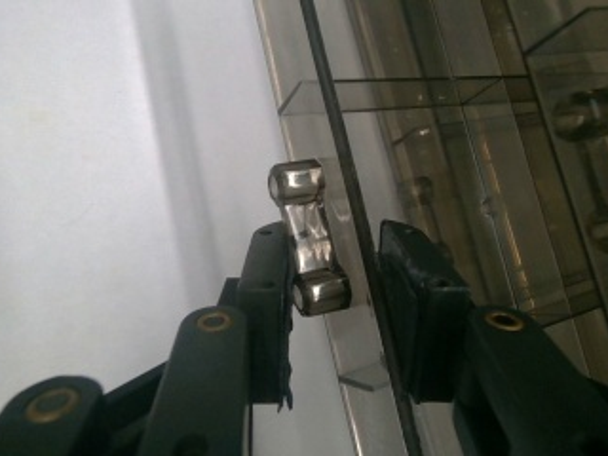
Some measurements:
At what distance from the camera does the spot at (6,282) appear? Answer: 5.0 in
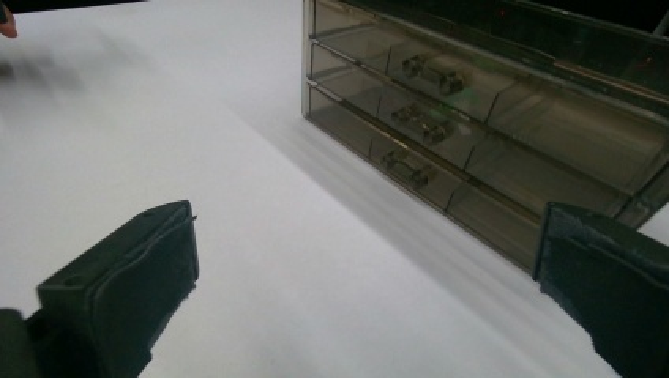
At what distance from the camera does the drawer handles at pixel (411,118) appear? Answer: 8.5 in
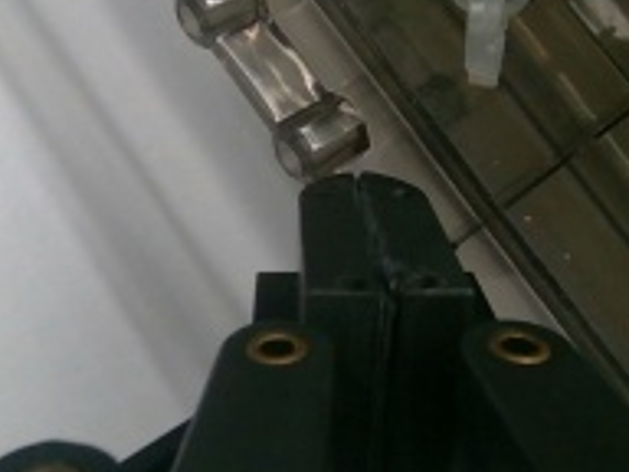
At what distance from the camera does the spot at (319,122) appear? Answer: 4.1 in
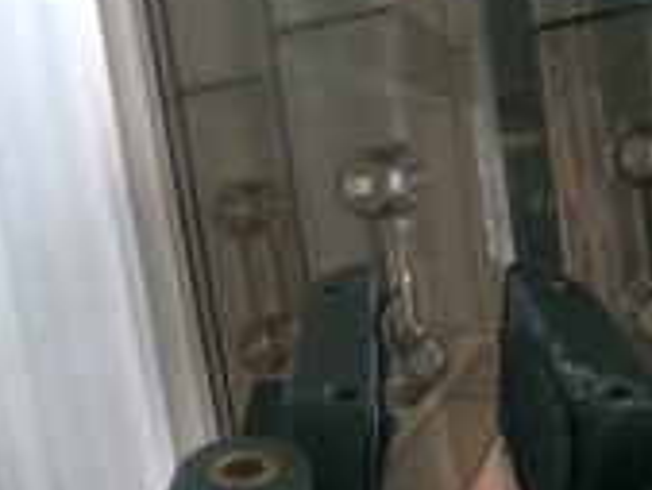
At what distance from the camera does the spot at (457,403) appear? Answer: 5.3 in
